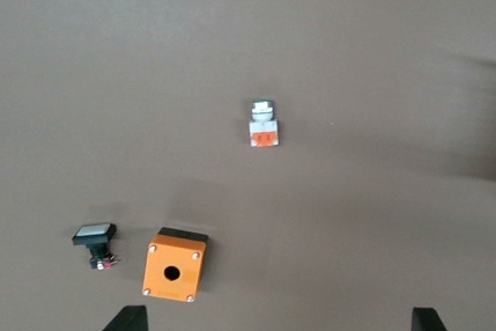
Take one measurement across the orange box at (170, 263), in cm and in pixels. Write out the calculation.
Physical size ~ 7.4 cm
Opposite edges: (147, 259), (201, 269)
Size in the image = sqrt((201 - 147)**2 + (269 - 259)**2) = 55 px
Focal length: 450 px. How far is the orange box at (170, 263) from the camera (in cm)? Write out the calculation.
Depth = focal length * physical size / size in the image = 450 * 7.4 / 55 = 60.5 cm
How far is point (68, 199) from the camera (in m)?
0.640
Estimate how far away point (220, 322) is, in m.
0.697
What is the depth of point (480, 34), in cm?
63.6
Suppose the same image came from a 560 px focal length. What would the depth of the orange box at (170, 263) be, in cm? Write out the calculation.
Depth = focal length * physical size / size in the image = 560 * 7.4 / 55 = 75.3 cm
